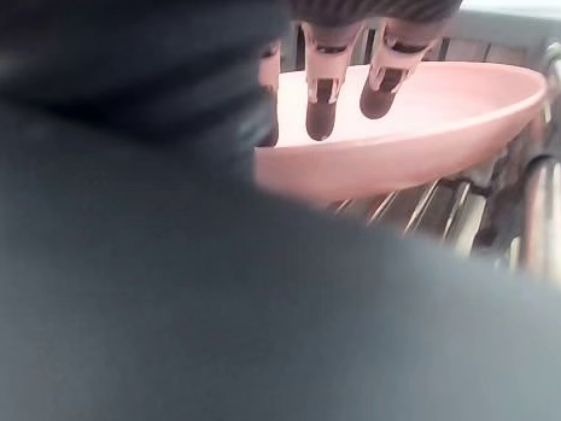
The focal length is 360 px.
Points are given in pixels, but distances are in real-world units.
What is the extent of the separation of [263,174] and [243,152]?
0.02 meters

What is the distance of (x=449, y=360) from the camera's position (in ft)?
0.12

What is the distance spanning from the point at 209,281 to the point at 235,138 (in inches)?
1.22

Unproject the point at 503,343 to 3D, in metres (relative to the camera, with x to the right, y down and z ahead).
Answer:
(0.023, 0.014, 0.039)

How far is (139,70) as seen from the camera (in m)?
0.05

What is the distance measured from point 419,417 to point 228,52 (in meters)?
0.05

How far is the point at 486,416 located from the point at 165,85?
0.06m

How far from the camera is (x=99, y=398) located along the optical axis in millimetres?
29

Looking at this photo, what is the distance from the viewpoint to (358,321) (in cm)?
3.8

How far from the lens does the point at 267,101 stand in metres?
0.07

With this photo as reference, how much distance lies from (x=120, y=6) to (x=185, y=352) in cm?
4.1

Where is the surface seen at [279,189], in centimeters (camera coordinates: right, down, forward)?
(-0.1, -0.5, 9.0)

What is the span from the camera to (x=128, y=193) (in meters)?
0.04

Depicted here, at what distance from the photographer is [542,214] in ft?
0.30

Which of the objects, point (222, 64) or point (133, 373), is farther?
point (222, 64)

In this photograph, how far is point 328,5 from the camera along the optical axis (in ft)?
0.23

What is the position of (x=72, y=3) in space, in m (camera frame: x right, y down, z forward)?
(-0.024, -0.024, 0.042)

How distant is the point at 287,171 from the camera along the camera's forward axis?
87mm
